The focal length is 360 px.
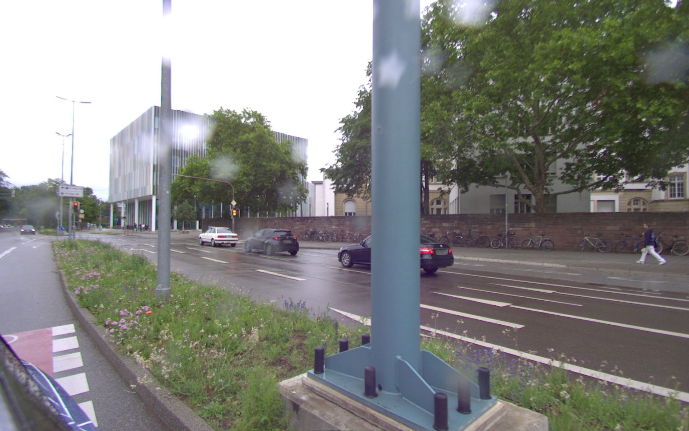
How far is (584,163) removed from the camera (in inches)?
974

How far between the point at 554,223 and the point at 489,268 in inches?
349

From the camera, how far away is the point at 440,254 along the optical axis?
11.6 metres

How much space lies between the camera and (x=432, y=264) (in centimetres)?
1142

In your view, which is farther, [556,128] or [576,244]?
[556,128]

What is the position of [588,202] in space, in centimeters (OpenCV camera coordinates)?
(2105, -96, 3020)

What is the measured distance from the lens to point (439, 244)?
11.4 meters

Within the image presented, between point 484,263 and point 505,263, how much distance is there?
90cm

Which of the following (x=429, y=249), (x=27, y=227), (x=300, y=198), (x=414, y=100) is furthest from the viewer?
(x=27, y=227)

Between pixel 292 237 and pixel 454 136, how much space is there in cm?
1014

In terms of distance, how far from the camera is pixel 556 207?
30.9 meters

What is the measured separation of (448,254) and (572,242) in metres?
13.2

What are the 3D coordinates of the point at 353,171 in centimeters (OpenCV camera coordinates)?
(109, -311, 2695)

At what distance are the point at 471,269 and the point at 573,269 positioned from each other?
397 centimetres

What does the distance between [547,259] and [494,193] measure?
16079 millimetres

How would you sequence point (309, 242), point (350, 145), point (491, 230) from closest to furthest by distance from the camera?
point (491, 230) < point (350, 145) < point (309, 242)

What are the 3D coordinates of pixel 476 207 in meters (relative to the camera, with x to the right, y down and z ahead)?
(12.34, -0.56, 32.21)

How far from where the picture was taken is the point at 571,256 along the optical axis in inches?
697

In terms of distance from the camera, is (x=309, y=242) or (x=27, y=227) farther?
(x=27, y=227)

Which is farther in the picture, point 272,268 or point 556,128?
point 556,128

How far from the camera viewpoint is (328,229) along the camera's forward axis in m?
32.4

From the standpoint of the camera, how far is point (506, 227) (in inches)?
895

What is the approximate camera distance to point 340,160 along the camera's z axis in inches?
1243
